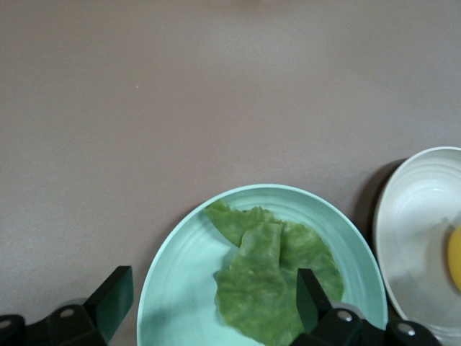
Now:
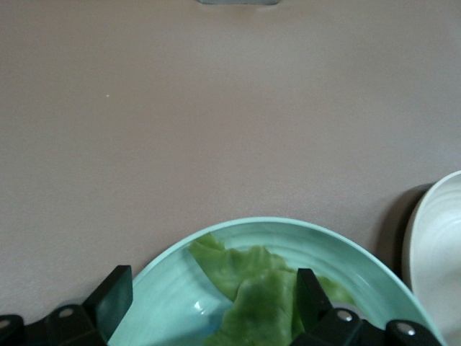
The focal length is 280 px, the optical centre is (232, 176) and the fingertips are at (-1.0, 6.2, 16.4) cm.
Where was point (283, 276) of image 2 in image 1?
[273, 227]
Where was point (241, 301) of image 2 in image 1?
[244, 247]
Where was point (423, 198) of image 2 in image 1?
[395, 172]
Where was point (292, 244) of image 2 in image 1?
[283, 202]
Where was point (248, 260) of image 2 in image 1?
[248, 218]
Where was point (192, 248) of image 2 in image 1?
[207, 210]
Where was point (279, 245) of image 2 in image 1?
[273, 203]
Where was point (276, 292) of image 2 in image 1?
[269, 238]
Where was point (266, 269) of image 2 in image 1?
[261, 222]
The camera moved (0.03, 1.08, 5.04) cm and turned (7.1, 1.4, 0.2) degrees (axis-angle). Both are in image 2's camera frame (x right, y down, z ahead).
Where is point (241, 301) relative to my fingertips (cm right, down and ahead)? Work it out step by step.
Match in image 1: (244, 247)
Lens distortion: small
Corrected for the turn = (244, 247) rotated by (-7.1, -1.4, -0.2) degrees = (238, 285)
Parallax in y = 285 - 301 = -16 px
Pixels from centre = 285 - 176 = 109 px
Depth = (focal length * move down - pixels from centre * move ahead) / parallax = (280 * 1.08 - 109 * 5.04) / (-16) = (302.4 - 549.36) / (-16) = -246.96 / (-16) = 15.4 cm
Right of the camera = (x - centre x) * depth / focal length = (241 - 232) * 15.4 / 280 = 0.5 cm
Down from the camera = (y - centre y) * depth / focal length = (301 - 176) * 15.4 / 280 = 6.9 cm
From the fingertips = (right, down, depth) - fingertips = (0.5, 6.9, 15.4) - (-1.0, 6.2, 16.4) = (1.5, 0.7, -1.0) cm
Between the fingers? yes
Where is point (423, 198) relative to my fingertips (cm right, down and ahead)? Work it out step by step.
Match in image 1: (395, 172)
Lens distortion: small
Corrected for the turn = (395, 172) rotated by (-7.1, -1.4, -0.2) degrees = (387, 206)
Parallax in x = 387 - 423 = -36 px
Pixels from centre = 387 - 232 = 155 px
Depth = (focal length * move right - pixels from centre * move ahead) / parallax = (280 * 0.03 - 155 * 5.04) / (-36) = (8.4 - 781.2) / (-36) = -772.8 / (-36) = 21.5 cm
Right of the camera = (x - centre x) * depth / focal length = (423 - 232) * 21.5 / 280 = 14.7 cm
Down from the camera = (y - centre y) * depth / focal length = (198 - 176) * 21.5 / 280 = 1.7 cm
From the fingertips = (right, down, depth) - fingertips = (14.7, 1.7, 21.5) - (-1.0, 6.2, 16.4) = (15.7, -4.5, 5.1) cm
Between the fingers? no
